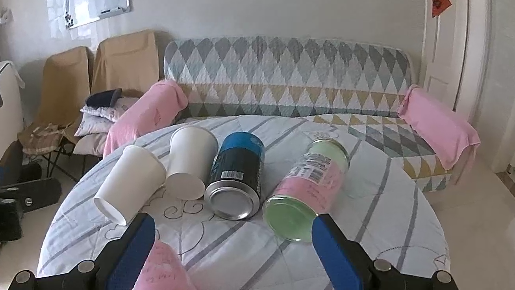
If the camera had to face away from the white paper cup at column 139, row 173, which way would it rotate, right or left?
right
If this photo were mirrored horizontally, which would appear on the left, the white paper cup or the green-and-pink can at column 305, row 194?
the green-and-pink can
